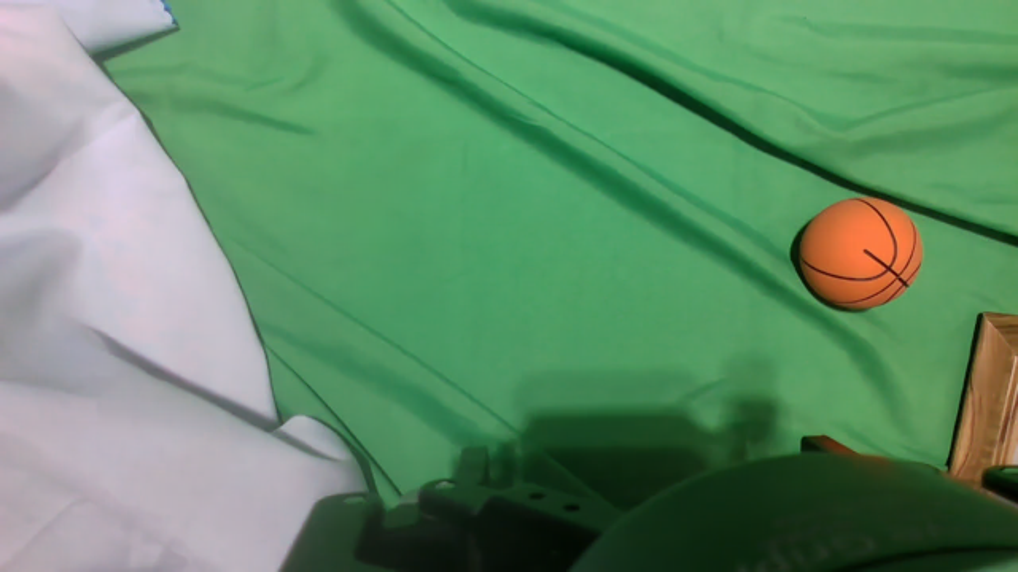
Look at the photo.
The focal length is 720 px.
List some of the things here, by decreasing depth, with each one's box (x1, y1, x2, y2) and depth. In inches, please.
green cloth: [108, 0, 1018, 505]; 16.6 in
orange basketball: [800, 197, 923, 310]; 14.6 in
white cloth: [0, 5, 363, 572]; 13.2 in

